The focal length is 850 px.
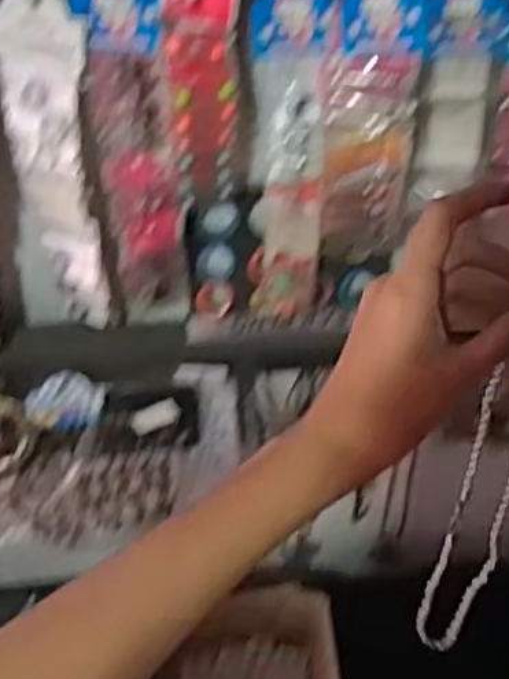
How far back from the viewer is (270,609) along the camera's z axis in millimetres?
835

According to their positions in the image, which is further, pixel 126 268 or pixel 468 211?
pixel 126 268

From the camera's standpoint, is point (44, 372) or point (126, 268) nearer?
point (126, 268)

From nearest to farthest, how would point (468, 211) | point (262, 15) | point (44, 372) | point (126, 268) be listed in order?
1. point (468, 211)
2. point (262, 15)
3. point (126, 268)
4. point (44, 372)

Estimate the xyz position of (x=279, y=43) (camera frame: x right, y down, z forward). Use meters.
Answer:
(0.014, -0.164, 0.458)

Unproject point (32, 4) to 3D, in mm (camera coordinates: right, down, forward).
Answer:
(-111, -170, 432)

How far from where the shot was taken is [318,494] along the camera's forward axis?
0.344 m

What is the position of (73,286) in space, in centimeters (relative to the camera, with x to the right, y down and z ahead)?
(-12.0, -3.8, 59.2)

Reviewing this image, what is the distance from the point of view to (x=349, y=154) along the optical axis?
0.499 metres

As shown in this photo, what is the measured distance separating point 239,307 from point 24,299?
6.31 inches

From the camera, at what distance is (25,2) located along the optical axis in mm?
431

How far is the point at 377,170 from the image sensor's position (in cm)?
50.4

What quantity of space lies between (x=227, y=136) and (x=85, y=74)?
85 mm

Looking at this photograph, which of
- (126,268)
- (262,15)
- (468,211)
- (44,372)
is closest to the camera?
(468,211)

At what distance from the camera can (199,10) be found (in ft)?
1.435

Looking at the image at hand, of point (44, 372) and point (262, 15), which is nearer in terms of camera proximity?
point (262, 15)

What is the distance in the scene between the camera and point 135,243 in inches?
21.27

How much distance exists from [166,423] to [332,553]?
0.302 metres

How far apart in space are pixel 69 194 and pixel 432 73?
228mm

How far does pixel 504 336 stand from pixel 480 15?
206 millimetres

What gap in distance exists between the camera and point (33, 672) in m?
0.303

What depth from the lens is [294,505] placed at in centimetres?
34.2

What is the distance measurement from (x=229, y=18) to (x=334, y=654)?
54.9 cm
